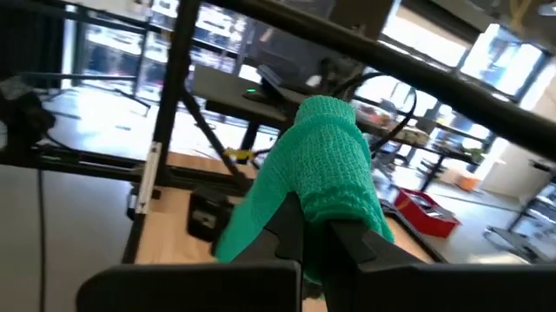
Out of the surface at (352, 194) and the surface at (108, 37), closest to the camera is the surface at (352, 194).
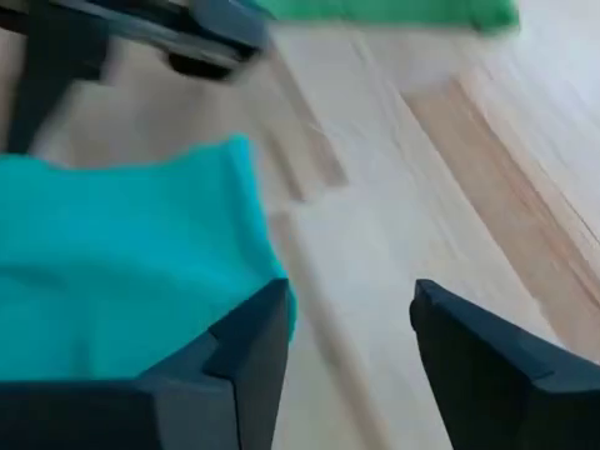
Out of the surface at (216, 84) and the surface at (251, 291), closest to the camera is the surface at (251, 291).
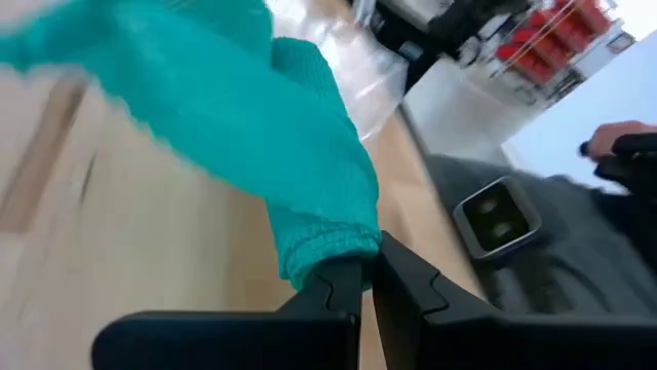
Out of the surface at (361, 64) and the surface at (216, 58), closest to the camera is the surface at (216, 58).
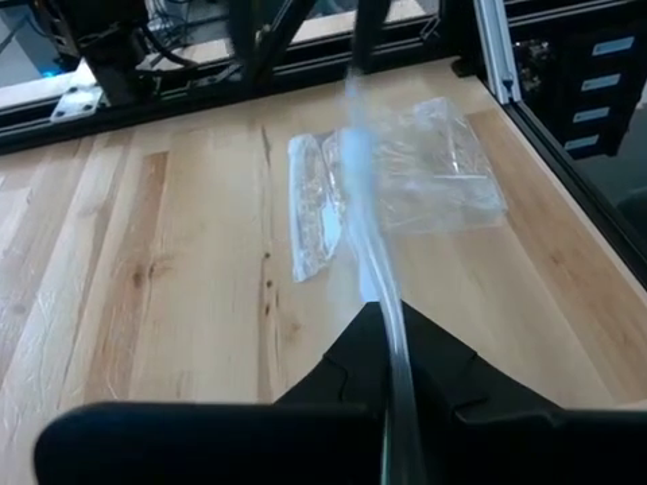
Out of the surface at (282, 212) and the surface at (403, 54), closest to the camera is the surface at (282, 212).
